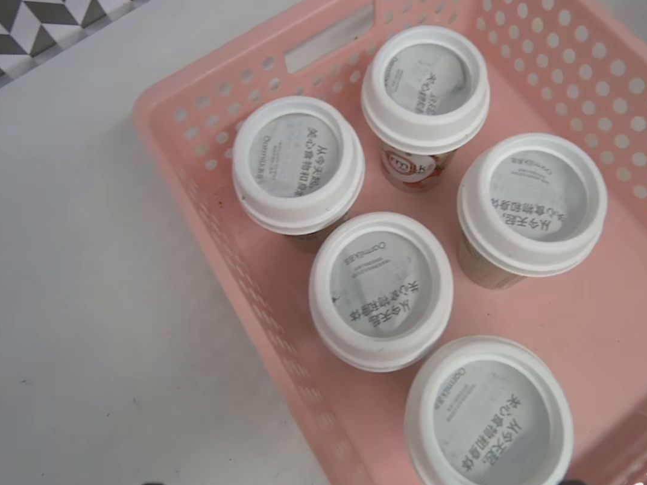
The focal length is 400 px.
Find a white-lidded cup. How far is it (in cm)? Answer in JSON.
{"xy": [380, 275], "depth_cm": 20.2}
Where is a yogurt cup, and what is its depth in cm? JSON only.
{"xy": [424, 84], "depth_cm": 23.6}
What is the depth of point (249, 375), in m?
0.257
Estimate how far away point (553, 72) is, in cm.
28.3
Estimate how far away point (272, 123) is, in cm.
22.5
